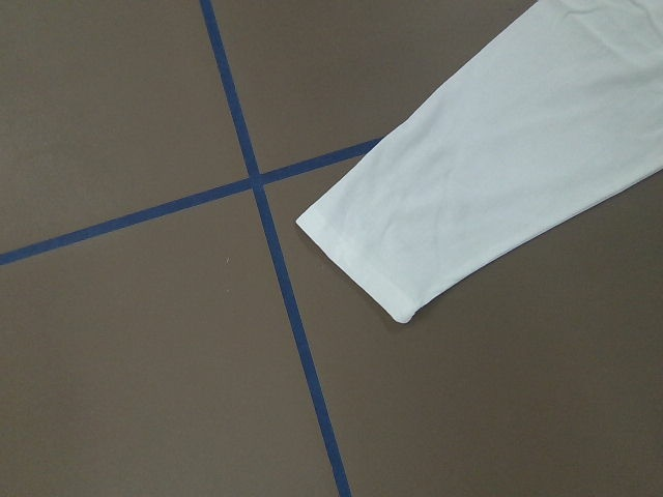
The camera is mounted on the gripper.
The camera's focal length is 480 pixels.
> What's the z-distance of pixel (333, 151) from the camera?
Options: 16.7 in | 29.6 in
16.7 in
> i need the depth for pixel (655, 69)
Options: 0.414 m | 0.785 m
0.414 m
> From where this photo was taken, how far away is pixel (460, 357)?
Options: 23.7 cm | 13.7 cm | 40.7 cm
40.7 cm
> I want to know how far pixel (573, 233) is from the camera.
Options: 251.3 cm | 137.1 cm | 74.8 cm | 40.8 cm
40.8 cm
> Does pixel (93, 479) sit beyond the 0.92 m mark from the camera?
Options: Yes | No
No
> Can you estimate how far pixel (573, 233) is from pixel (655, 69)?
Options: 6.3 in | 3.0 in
6.3 in
